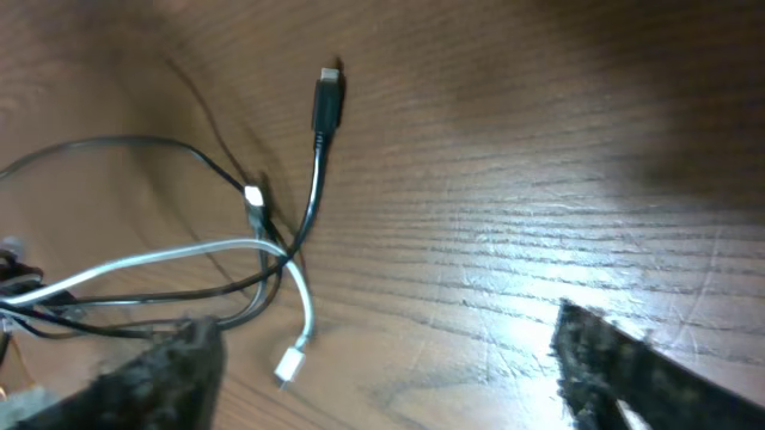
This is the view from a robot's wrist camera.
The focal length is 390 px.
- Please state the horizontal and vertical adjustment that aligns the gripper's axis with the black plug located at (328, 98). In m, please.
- Move the gripper 0.022 meters to the left and 0.047 meters up.
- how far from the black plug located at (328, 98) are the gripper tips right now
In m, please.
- 0.113 meters in a straight line.
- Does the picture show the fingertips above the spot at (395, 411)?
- Yes.
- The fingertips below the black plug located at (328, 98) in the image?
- Yes.
